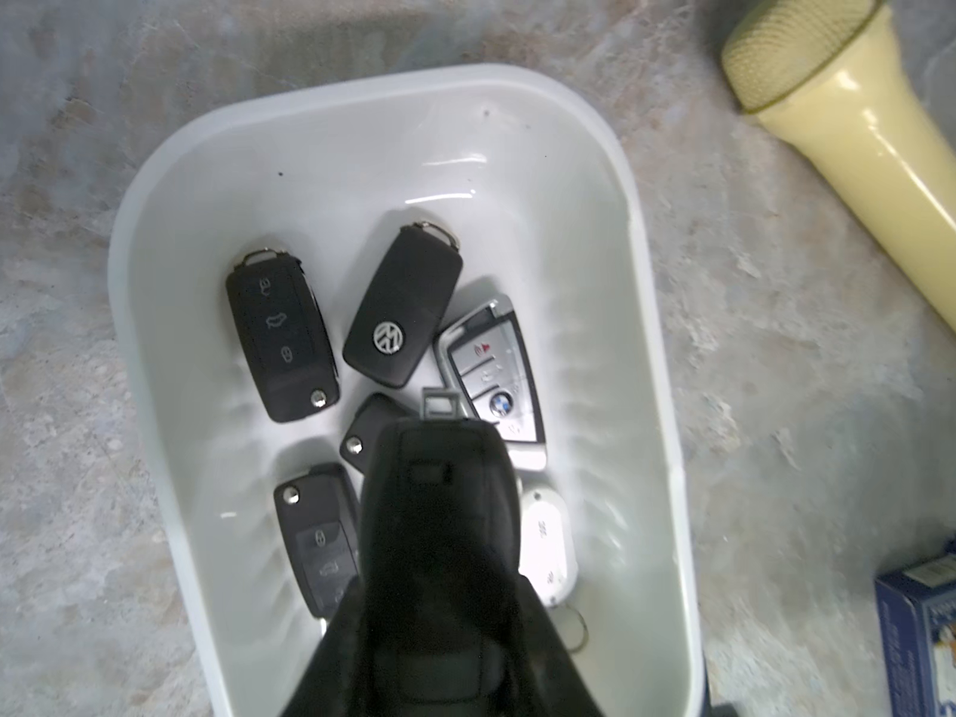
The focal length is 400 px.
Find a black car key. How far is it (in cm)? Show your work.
Location: (277, 317)
Edge pixels: (242, 347), (322, 319)
Size in the image = √((322 - 242)² + (347 - 319)²) = 85 px
Real size ≈ 3.4 cm
Distance = focal length × real size / size in the image = 400 × 3.4 / 85 = 16.0 cm
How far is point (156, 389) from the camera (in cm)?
12.7
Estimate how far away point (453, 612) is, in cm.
7.3
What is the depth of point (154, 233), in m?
0.12
